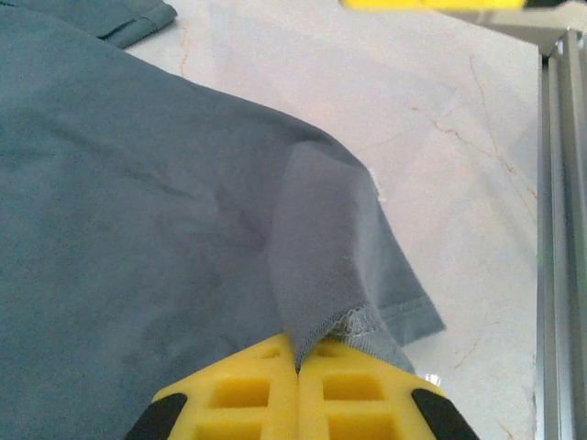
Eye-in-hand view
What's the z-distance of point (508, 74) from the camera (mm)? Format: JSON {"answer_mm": 364}
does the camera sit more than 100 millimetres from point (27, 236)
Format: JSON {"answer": true}
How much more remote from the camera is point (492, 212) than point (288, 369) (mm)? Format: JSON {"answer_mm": 192}
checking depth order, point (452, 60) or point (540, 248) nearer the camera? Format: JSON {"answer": "point (540, 248)"}
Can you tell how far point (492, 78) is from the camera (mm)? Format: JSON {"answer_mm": 355}
